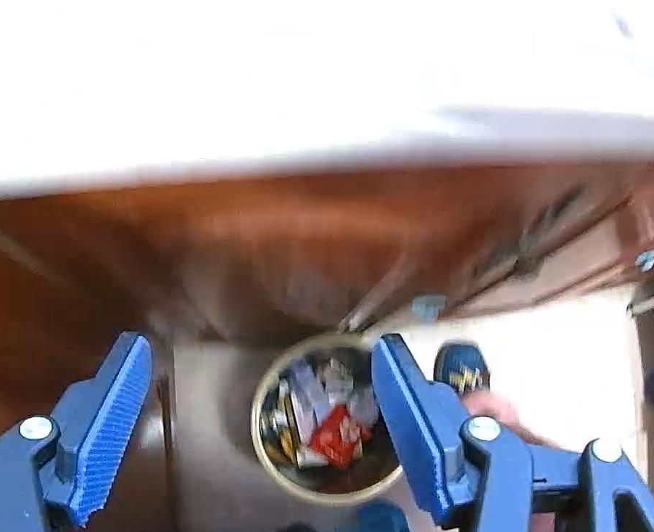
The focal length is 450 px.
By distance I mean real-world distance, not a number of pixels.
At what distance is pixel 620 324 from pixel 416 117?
1078mm

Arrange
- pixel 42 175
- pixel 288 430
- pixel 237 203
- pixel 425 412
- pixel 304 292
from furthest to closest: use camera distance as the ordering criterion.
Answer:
pixel 288 430, pixel 304 292, pixel 237 203, pixel 42 175, pixel 425 412

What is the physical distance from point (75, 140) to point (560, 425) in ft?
3.320

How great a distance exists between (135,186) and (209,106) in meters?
0.066

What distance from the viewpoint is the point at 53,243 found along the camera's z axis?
19.8 cm

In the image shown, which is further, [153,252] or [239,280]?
[239,280]

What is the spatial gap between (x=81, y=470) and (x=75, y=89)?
8.4 centimetres

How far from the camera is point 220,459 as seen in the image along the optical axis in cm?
74.0

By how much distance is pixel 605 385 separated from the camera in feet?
2.857

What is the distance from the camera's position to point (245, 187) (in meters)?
0.158

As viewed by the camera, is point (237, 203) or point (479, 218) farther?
point (479, 218)

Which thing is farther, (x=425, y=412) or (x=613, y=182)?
(x=613, y=182)

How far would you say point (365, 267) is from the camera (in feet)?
0.964

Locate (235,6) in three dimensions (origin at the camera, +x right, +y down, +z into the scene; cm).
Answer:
(-2.2, -6.7, 10.0)

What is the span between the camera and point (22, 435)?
65 millimetres

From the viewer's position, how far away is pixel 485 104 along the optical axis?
4.36 inches

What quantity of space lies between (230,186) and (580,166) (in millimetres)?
133

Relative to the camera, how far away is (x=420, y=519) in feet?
2.465

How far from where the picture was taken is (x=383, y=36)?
3.98 inches

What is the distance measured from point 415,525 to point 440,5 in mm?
869

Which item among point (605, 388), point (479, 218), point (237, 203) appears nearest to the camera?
point (237, 203)

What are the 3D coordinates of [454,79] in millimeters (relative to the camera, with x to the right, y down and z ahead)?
(33, -45, 101)

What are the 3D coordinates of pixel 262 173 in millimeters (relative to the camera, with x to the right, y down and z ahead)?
(-19, -27, 128)
